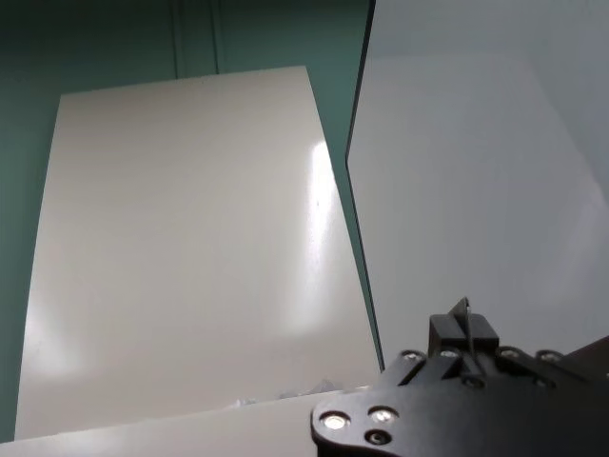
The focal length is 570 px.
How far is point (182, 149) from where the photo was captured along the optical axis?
1696 mm

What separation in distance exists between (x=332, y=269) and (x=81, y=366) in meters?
0.629

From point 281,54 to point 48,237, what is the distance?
0.948 meters

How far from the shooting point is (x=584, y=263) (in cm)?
30.5

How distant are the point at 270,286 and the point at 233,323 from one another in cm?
13.1

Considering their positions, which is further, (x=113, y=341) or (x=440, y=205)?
(x=113, y=341)

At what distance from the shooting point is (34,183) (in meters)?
1.751

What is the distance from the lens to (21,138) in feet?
5.967

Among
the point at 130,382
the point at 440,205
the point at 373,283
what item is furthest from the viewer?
the point at 130,382

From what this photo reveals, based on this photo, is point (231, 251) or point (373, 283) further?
point (231, 251)

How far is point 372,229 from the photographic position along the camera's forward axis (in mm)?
857

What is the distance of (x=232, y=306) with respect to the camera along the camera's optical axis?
1.404m

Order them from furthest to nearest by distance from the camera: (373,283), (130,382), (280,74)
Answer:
(280,74), (130,382), (373,283)

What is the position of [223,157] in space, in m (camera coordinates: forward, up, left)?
(1.678, 0.230, 0.262)

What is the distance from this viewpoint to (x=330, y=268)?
1.456 meters

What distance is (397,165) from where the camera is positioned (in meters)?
0.644

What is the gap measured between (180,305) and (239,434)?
1.381 feet

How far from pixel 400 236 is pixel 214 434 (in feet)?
2.089

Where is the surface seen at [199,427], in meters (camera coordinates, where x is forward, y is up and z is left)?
(1.114, -0.366, 0.219)

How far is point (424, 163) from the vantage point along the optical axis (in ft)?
1.775

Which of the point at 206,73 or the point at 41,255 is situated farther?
the point at 206,73

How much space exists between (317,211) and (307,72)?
1.953 feet

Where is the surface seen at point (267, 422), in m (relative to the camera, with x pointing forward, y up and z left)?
(1.099, -0.353, 0.086)
